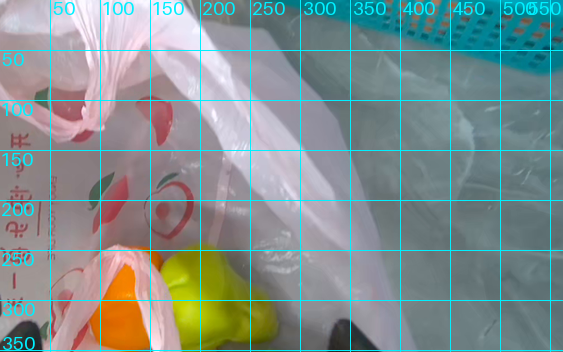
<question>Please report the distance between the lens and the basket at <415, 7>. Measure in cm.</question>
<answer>31.3 centimeters</answer>
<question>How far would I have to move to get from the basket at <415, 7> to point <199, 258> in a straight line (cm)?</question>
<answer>24.2 centimeters</answer>
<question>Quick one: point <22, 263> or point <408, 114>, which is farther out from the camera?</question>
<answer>Point <408, 114></answer>
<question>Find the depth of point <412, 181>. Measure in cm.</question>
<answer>33.7 centimeters</answer>
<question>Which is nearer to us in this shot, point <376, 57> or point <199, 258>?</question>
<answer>Point <199, 258></answer>
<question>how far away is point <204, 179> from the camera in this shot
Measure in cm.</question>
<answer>34.8 centimeters</answer>
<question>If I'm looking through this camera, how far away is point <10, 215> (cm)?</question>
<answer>26.5 centimeters</answer>
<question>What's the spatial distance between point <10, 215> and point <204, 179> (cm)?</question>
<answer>16.7 centimeters</answer>
